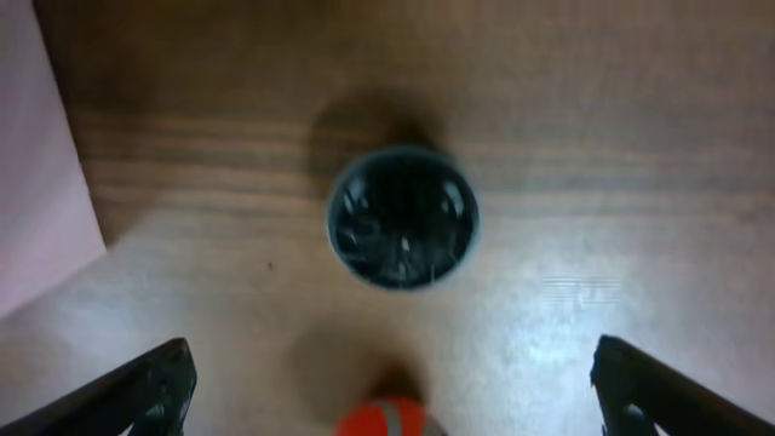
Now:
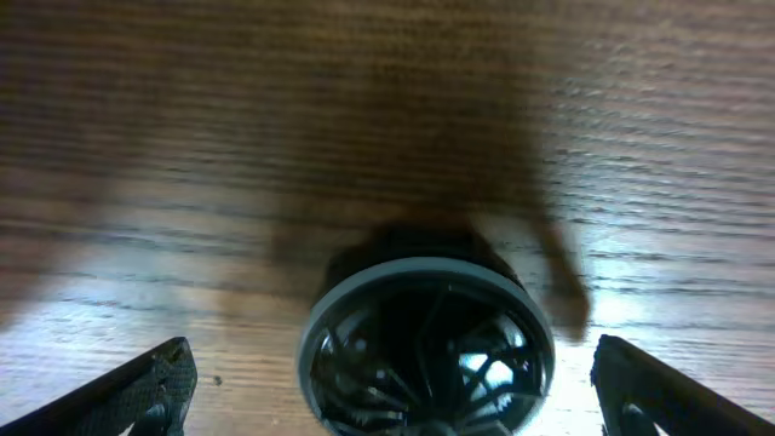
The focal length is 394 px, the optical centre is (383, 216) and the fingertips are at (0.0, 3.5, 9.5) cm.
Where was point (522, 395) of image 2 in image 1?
[462, 230]
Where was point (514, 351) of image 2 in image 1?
[453, 202]
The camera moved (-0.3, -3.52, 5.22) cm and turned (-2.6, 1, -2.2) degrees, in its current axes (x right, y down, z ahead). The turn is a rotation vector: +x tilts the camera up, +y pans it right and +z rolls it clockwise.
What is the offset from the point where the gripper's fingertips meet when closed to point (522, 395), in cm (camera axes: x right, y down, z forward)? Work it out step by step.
Match in image 1: (462, 230)
Lens distortion: small
Corrected for the turn = (462, 230) rotated by (2.6, -1, 2.2) degrees = (455, 215)
Shift in y = 215 - 395 = -180 px
Pixels from centre = 215 - 216 = -1 px
Depth = (focal length × move down - pixels from centre × move ahead) / shift = (394 × (-3.52) - (-1) × 5.22) / (-180) = (-1386.88 - (-5.22)) / (-180) = -1381.66 / (-180) = 7.7 cm
Right of the camera = (x - centre x) × depth / focal length = (522 - 383) × 7.7 / 394 = 2.7 cm
Down from the camera = (y - centre y) × depth / focal length = (395 - 216) × 7.7 / 394 = 3.5 cm
Offset = (right, down, depth) - fingertips = (2.7, 3.5, 7.7) - (0.0, 3.5, 9.5) = (2.7, 0.0, -1.8) cm
Between the fingers? maybe
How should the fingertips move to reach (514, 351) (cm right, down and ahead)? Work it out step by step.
Match in image 1: (453, 202)
Lens distortion: small
Corrected for the turn = (453, 202) rotated by (2.6, -1, 2.2) degrees = (447, 187)
Shift in y = 187 - 351 = -164 px
Pixels from centre = 187 - 216 = -29 px
Depth = (focal length × move down - pixels from centre × move ahead) / shift = (394 × (-3.52) - (-29) × 5.22) / (-164) = (-1386.88 - (-151.38)) / (-164) = -1235.5 / (-164) = 7.5 cm
Right of the camera = (x - centre x) × depth / focal length = (514 - 383) × 7.5 / 394 = 2.5 cm
Down from the camera = (y - centre y) × depth / focal length = (351 - 216) × 7.5 / 394 = 2.6 cm
Offset = (right, down, depth) - fingertips = (2.5, 2.6, 7.5) - (0.0, 3.5, 9.5) = (2.5, -0.9, -2.0) cm
Between the fingers? maybe
